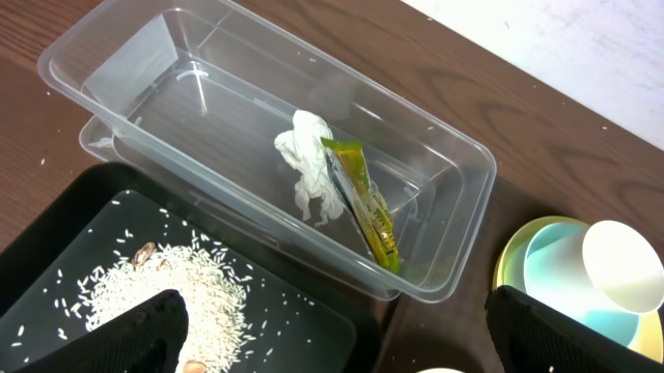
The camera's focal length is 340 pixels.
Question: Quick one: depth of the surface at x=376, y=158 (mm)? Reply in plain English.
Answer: The surface at x=376, y=158 has a depth from the camera of 358 millimetres.

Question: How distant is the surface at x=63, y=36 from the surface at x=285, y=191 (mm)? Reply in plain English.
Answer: The actual distance between the surface at x=285, y=191 and the surface at x=63, y=36 is close to 202 millimetres.

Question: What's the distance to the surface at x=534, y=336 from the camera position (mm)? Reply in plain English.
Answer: The distance between the lens and the surface at x=534, y=336 is 71 millimetres.

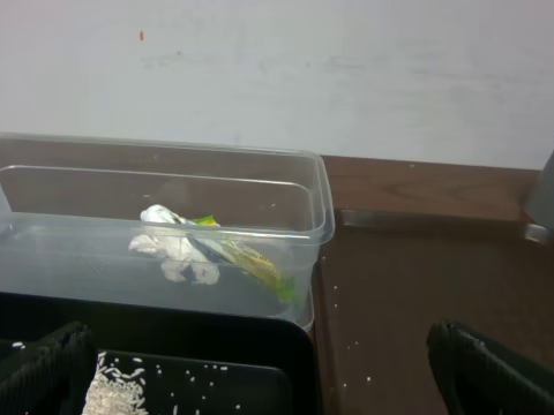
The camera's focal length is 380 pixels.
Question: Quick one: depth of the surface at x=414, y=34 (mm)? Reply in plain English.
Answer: The surface at x=414, y=34 has a depth from the camera of 537 millimetres.

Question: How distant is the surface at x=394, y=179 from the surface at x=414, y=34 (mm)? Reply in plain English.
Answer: The actual distance between the surface at x=414, y=34 and the surface at x=394, y=179 is close to 207 millimetres.

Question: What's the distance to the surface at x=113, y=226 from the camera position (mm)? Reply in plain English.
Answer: The distance between the lens and the surface at x=113, y=226 is 239 millimetres.

